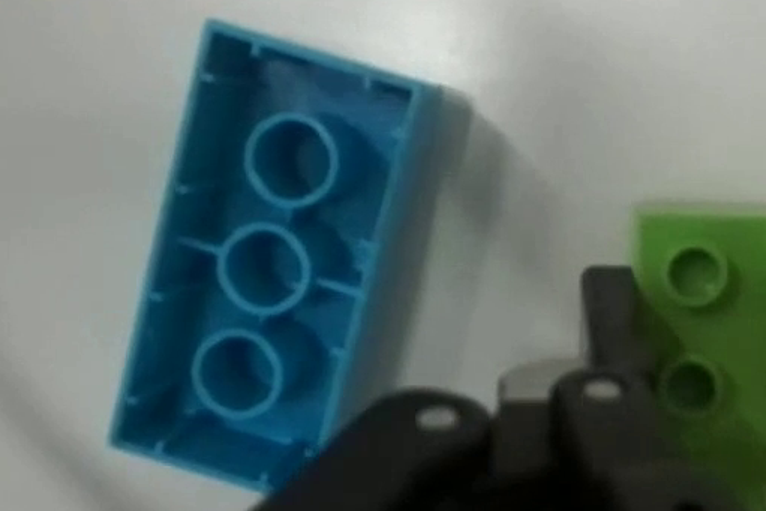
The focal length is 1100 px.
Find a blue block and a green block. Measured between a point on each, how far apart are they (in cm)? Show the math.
Blue block: pixel (299, 174), depth ≈ 16.2 cm
Green block: pixel (745, 271), depth ≈ 16.2 cm
Offset across the image ≈ 6.7 cm
Depth offset = 16.2 − 16.2 = 0.0 cm
Distance = √(offset across the image² + depth offset²) = √(6.7² + 0.0²) = 6.7 cm
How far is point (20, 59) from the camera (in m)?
0.18
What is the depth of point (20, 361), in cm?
18.6
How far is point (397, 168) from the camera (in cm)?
15.1
